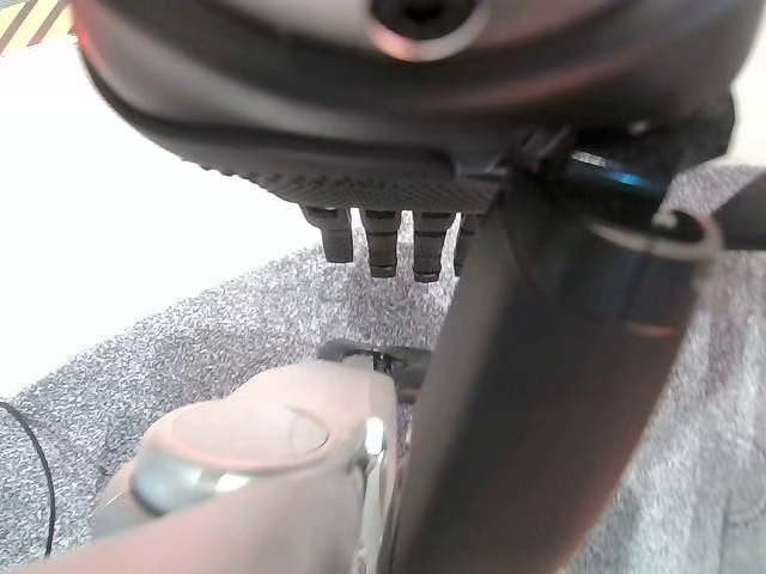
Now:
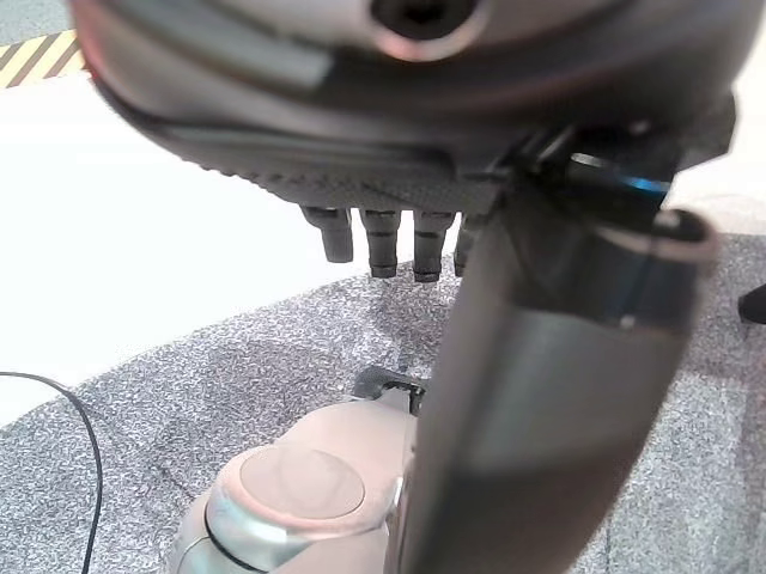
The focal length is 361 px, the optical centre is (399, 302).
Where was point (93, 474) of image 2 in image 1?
[43, 487]
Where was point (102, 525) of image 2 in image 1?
[58, 541]
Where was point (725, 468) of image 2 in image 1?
[700, 398]
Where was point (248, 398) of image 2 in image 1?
[203, 387]
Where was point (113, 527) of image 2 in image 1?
[70, 542]
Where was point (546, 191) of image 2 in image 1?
on the gripper
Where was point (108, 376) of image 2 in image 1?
[46, 381]
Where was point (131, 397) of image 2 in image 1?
[74, 401]
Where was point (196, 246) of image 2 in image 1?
[129, 233]
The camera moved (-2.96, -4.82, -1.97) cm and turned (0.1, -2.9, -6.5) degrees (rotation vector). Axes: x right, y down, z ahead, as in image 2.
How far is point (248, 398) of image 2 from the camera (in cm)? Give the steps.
Match in image 1: (203, 387)
Lens distortion: small
Corrected for the turn = (203, 387) rotated by (-0.1, 2.9, 6.5) degrees = (218, 364)
Shift in y = 364 - 398 = -34 px
Pixels from centre = 364 - 302 = 62 px
Depth = (focal length × move down - pixels from centre × move ahead) / shift = (361 × (-4.82) - 62 × (-1.97)) / (-34) = (-1740.02 - (-122.14)) / (-34) = -1617.88 / (-34) = 47.6 cm
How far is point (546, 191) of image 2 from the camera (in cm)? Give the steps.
Match in image 1: it moves with the camera, so can't triangulate
Depth by eye ≈ 5.5 cm
